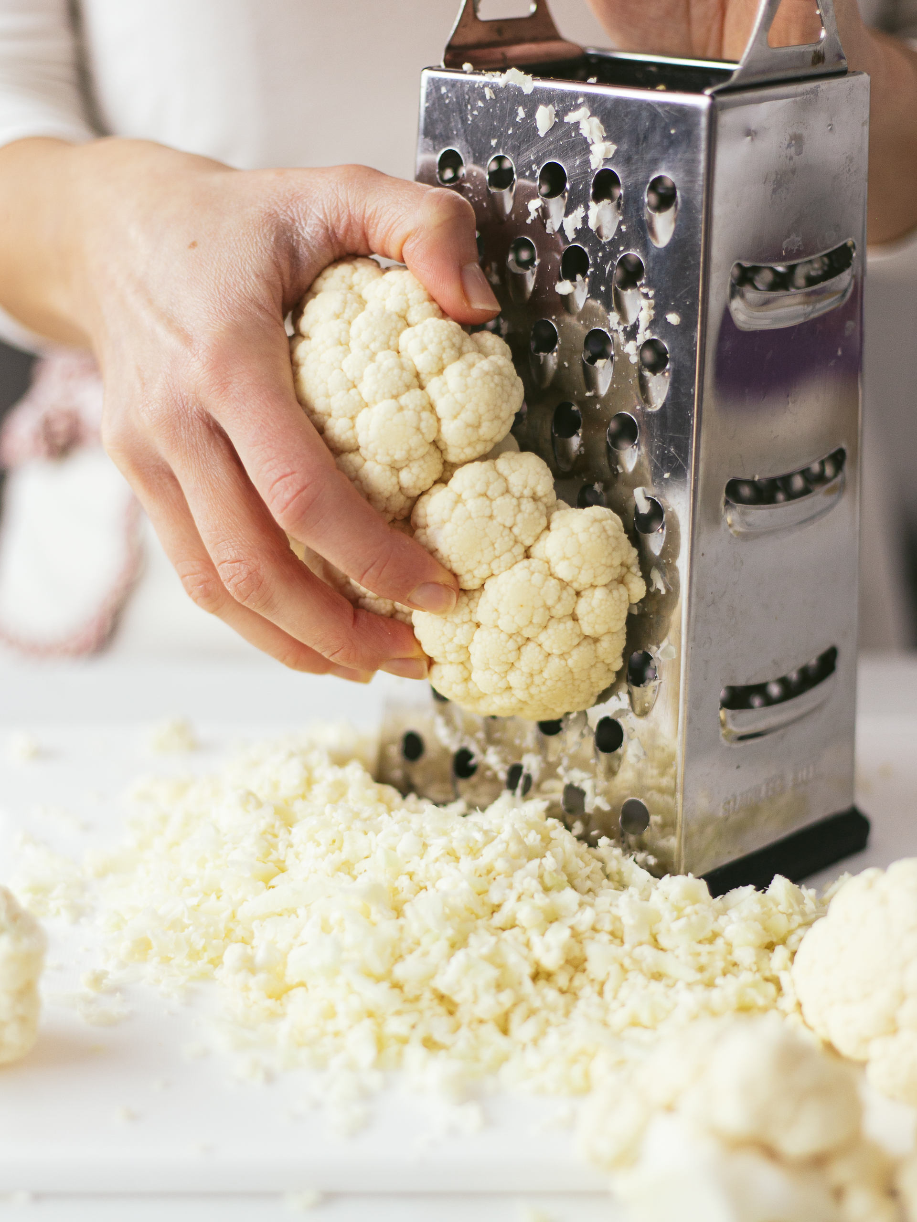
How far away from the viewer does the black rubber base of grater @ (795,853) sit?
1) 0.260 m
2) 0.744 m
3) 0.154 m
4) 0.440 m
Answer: 4) 0.440 m
